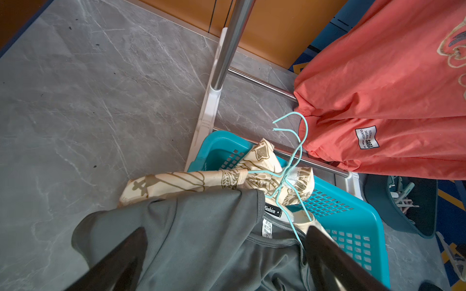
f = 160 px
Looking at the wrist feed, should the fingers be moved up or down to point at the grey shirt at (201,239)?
down

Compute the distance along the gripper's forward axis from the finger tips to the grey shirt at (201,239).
5.7 centimeters

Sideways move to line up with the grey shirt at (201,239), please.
left 3.0 centimeters

